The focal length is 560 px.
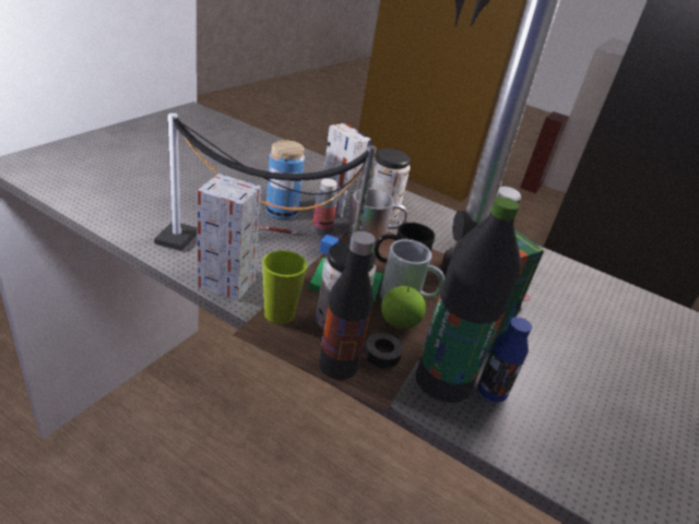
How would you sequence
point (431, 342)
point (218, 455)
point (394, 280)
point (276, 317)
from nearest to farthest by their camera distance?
point (431, 342)
point (276, 317)
point (394, 280)
point (218, 455)

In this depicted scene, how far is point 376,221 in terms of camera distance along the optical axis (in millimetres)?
1097

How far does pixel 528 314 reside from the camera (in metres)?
1.015

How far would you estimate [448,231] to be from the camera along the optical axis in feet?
3.991

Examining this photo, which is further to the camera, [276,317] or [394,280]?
[394,280]

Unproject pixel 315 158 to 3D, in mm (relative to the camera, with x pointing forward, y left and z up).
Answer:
(1417, 88, 263)

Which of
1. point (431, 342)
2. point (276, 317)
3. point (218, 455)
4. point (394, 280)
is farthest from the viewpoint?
point (218, 455)

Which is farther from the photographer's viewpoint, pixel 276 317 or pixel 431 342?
pixel 276 317

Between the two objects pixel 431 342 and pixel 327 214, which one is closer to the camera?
pixel 431 342

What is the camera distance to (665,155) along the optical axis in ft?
7.551

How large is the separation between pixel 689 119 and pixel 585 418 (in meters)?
1.875

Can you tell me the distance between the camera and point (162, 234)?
102.2 centimetres

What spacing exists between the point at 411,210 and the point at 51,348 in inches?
41.98

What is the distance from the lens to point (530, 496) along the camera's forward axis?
72.1 cm

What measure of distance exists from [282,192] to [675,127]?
73.95 inches

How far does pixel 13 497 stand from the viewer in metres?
1.510

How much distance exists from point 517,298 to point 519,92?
0.326m

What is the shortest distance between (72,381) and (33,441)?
0.679 feet

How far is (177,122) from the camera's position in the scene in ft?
2.968

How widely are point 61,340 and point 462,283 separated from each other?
50.93 inches

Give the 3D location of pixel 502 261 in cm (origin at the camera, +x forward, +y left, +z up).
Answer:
(67.9, -18.7, 0.1)

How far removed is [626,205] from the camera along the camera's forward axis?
2.468 metres

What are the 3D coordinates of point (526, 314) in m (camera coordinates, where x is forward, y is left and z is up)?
(1.015, -0.323, -0.097)
